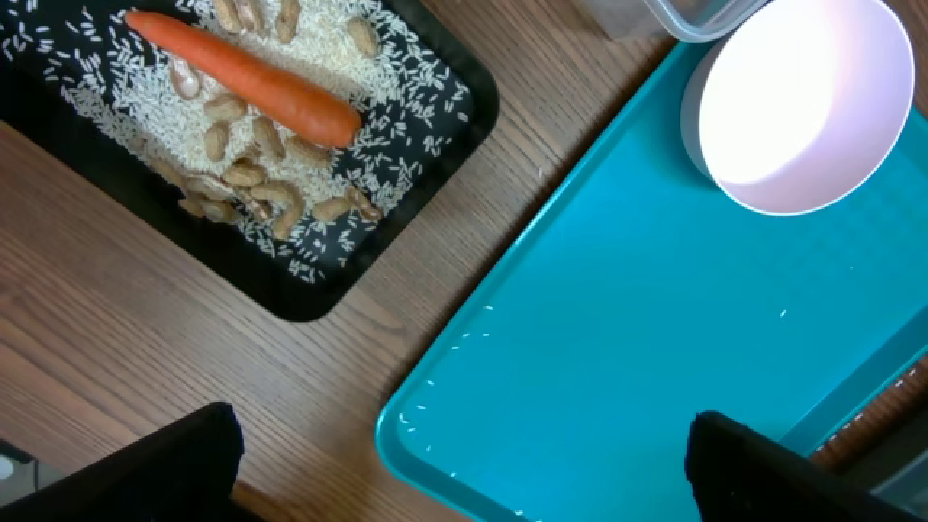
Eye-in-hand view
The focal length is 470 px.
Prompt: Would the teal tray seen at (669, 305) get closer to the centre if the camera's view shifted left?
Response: no

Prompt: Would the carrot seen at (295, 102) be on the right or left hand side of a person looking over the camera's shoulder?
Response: left

